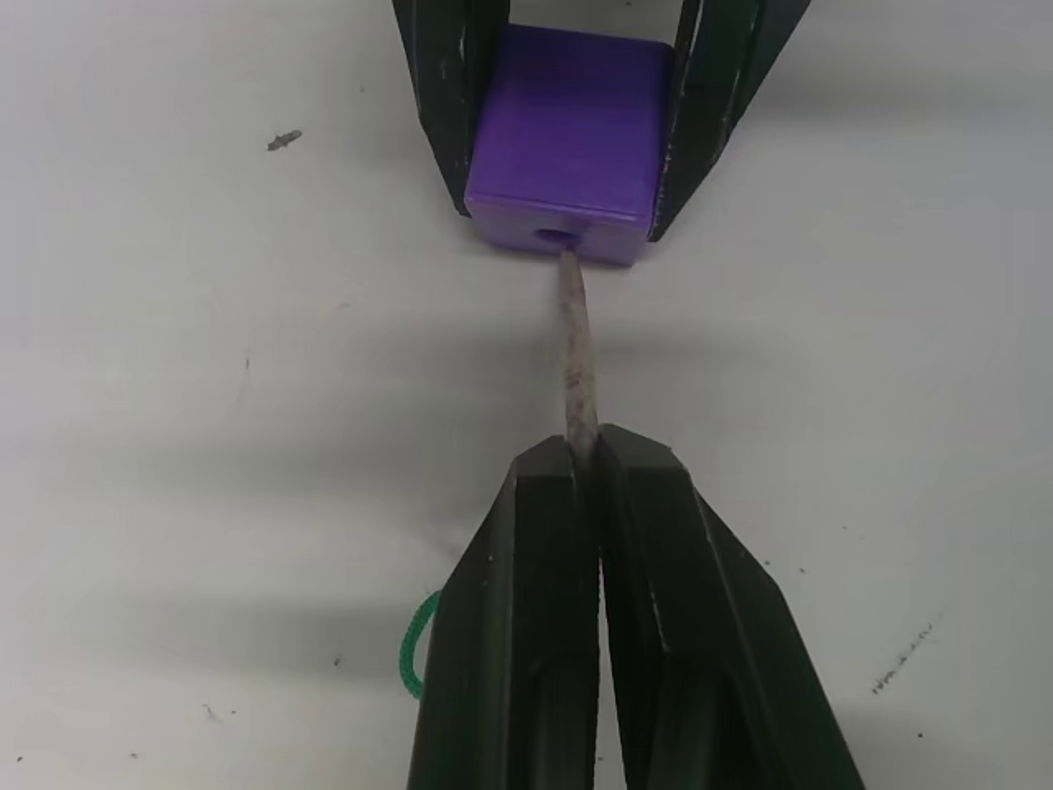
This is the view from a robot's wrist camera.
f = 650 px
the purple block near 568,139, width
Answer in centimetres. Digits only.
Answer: 2.9
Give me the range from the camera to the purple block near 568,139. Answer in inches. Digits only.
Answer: 4.1
